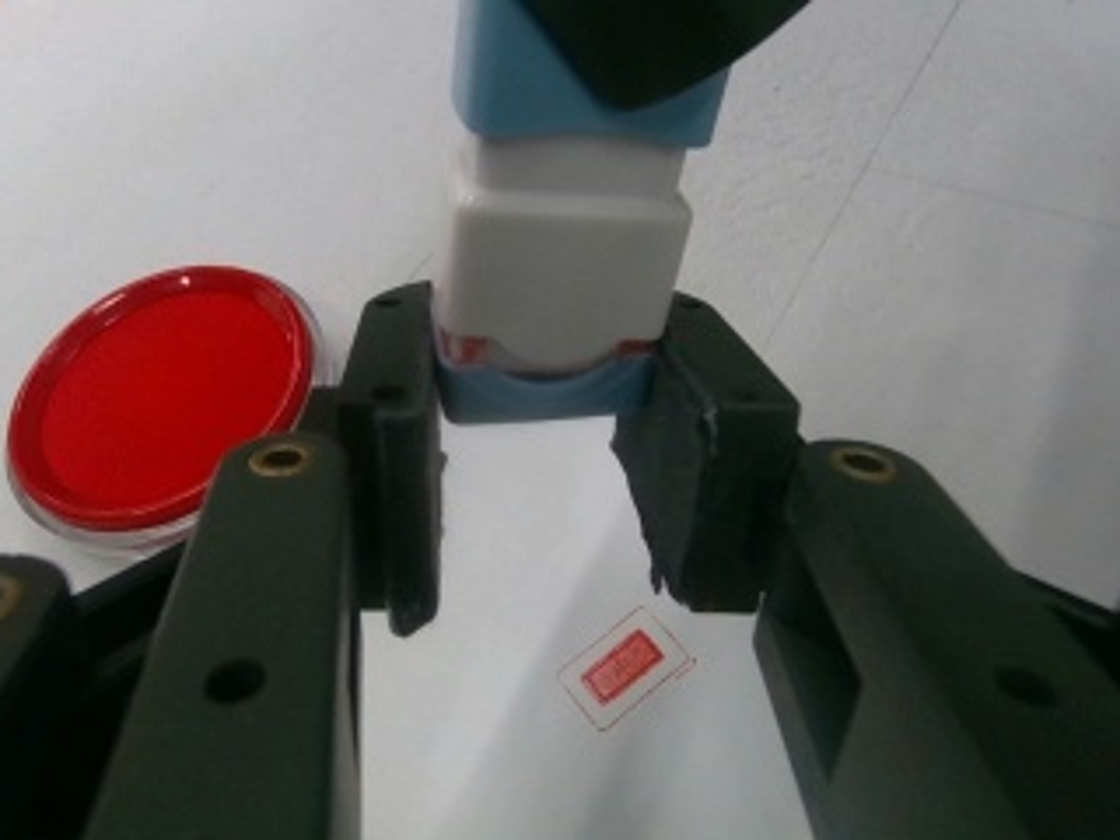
Q1. What does the stamp seen at (610, 677) measure lengthwise?
A1. 2.2 cm

Q2. Tell me the distance from the viewpoint to the stamp seen at (610, 677).
A: 14.2 cm B: 6.9 cm
A2. A

Q3. 3 cm of clearance, enough for the stamp seen at (610, 677)?
A: Yes B: No
A3. A

